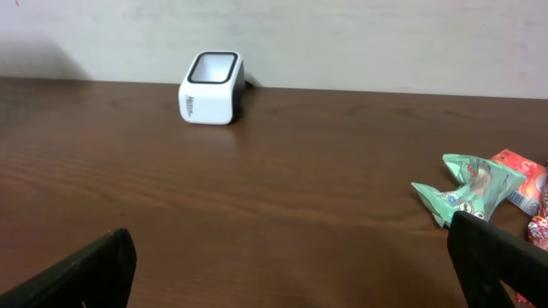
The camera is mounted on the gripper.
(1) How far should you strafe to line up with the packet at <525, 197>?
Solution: 24.9 cm right.
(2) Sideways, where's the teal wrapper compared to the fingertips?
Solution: 20.4 cm right.
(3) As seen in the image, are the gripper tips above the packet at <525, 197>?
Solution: No.
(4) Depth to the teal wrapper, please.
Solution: 30.7 cm.
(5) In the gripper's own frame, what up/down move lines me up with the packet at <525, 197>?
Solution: 12.0 cm down.
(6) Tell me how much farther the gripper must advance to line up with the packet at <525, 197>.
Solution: 19.2 cm.
